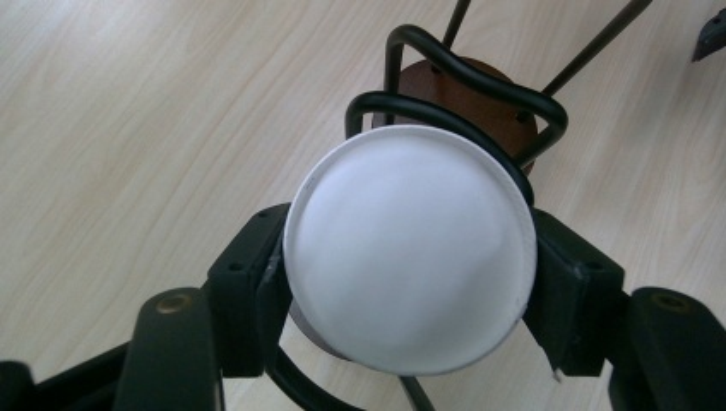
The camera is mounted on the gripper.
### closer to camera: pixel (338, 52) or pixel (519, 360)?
Pixel (519, 360).

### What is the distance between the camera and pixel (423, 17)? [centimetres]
Roughly 26.7 cm.

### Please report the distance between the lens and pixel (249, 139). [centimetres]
Roughly 24.5 cm.

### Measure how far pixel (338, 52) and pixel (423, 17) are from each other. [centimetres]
Roughly 6.8 cm.

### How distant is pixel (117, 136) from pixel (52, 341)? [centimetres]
Roughly 13.0 cm.

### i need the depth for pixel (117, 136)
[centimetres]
Roughly 24.3 cm.

